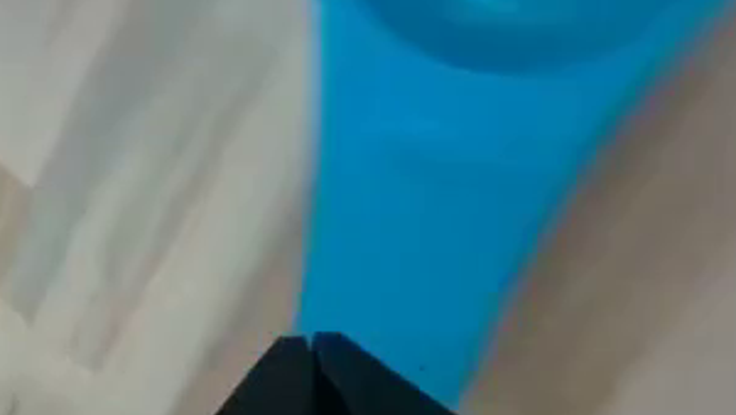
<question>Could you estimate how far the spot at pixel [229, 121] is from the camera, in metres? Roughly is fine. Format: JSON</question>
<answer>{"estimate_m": 0.17}</answer>
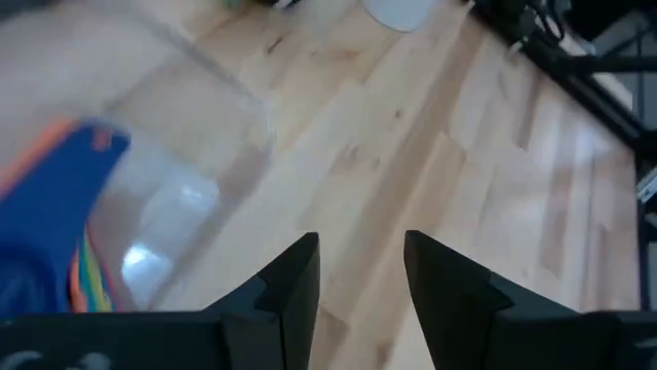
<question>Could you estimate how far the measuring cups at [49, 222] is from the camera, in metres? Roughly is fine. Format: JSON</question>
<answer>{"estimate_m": 0.16}</answer>
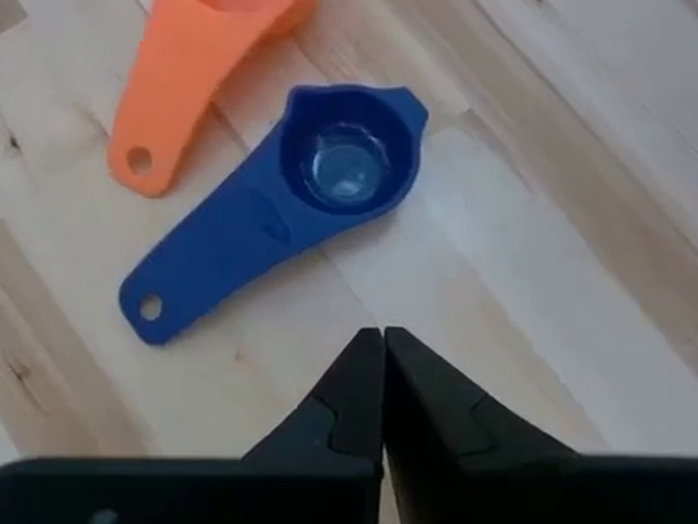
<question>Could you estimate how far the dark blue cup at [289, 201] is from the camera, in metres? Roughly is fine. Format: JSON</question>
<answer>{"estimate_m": 0.19}</answer>
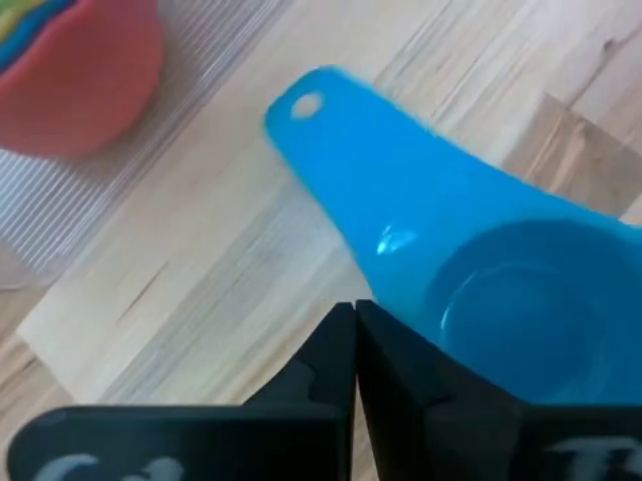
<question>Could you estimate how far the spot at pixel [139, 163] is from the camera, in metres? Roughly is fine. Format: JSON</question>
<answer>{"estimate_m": 0.16}</answer>
